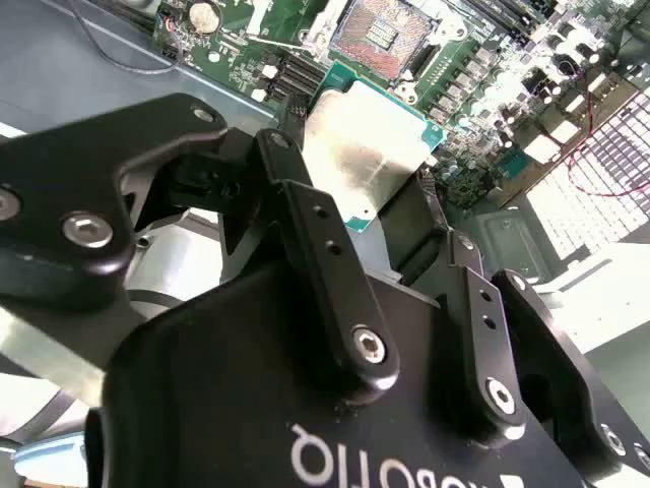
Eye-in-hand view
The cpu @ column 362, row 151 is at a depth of 5.7 inches.
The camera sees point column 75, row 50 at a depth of 10.0 inches.
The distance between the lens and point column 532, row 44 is 10.5 inches.
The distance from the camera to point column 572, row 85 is 11.7 inches.
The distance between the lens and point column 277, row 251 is 3.8 inches.
